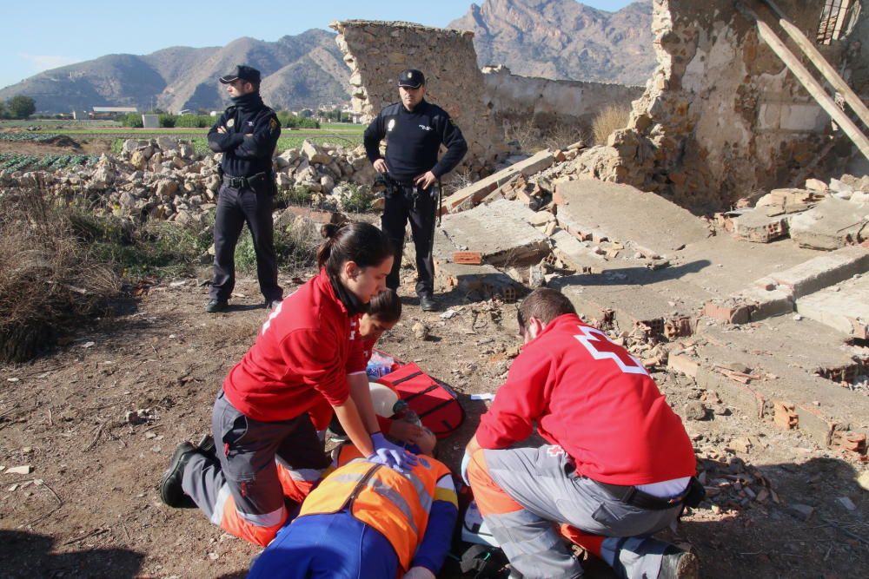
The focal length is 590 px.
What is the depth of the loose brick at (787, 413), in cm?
326.6
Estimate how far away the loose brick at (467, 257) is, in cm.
586.3
